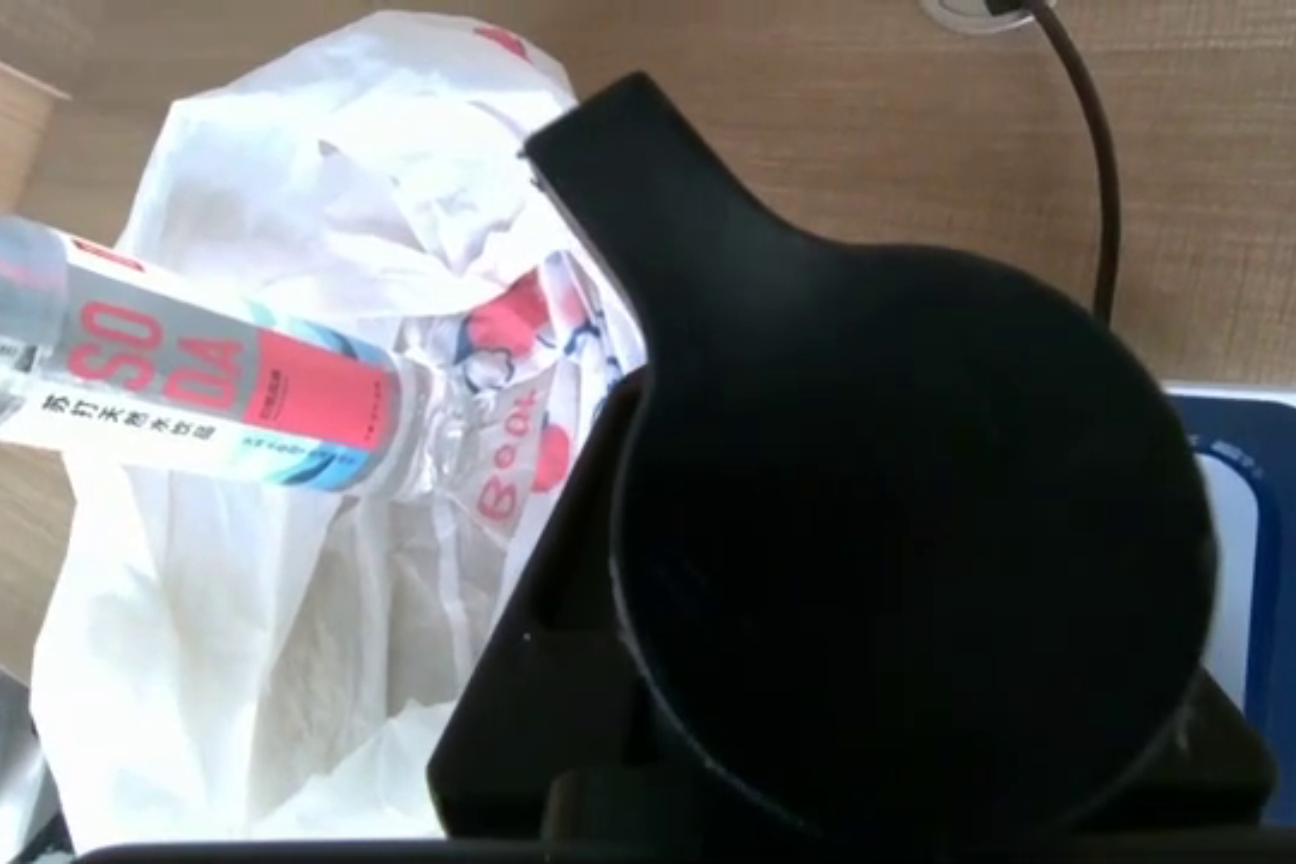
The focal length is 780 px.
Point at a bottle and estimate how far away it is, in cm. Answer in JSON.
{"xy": [171, 361], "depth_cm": 20.8}
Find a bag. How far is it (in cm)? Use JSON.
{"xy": [219, 649], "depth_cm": 31.5}
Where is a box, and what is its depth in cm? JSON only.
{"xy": [1273, 553], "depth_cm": 14.7}
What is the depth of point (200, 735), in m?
0.306
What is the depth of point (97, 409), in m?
0.199
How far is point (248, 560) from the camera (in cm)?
31.7
